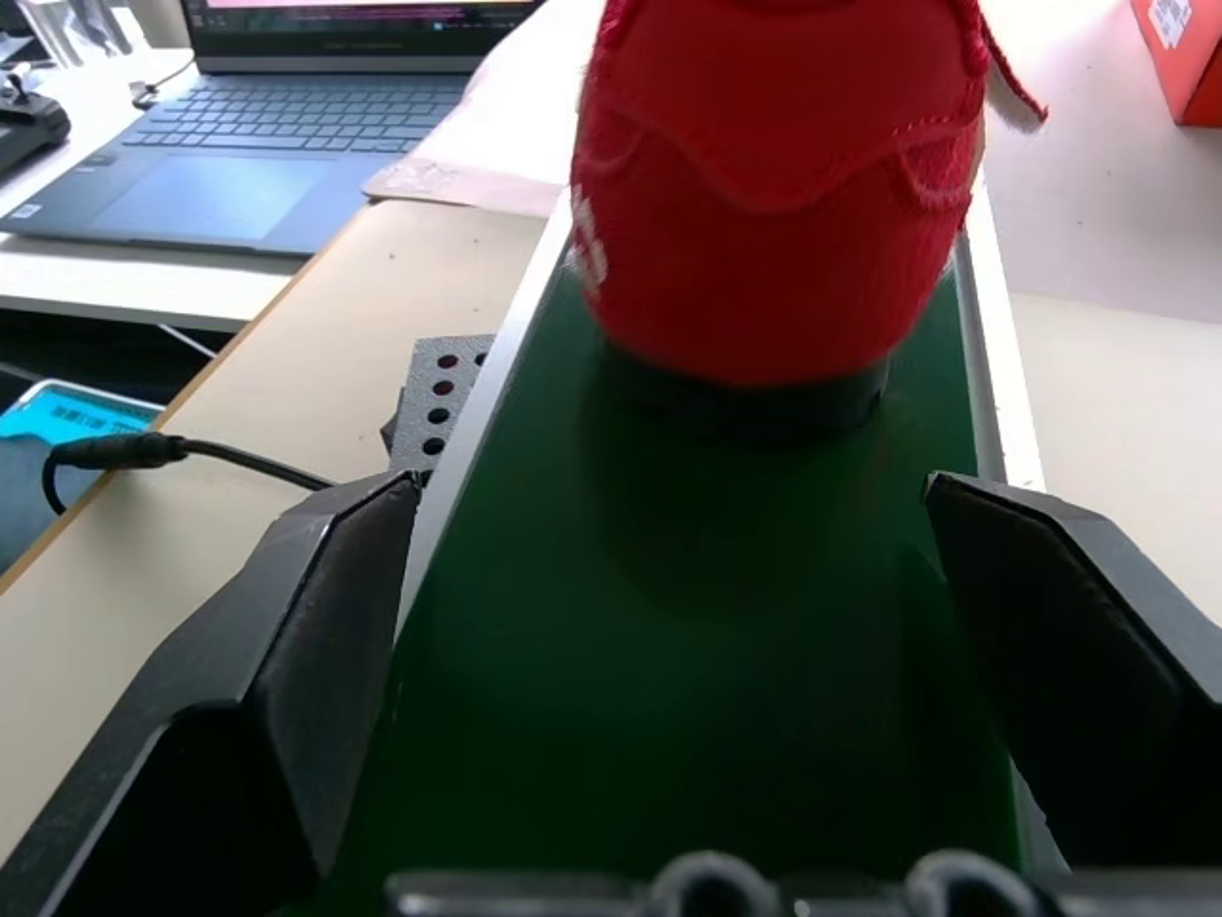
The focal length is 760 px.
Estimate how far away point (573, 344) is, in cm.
14.2
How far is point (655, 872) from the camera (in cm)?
8.2
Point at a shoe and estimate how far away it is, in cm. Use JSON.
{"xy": [776, 190], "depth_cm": 9.7}
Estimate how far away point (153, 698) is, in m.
0.058
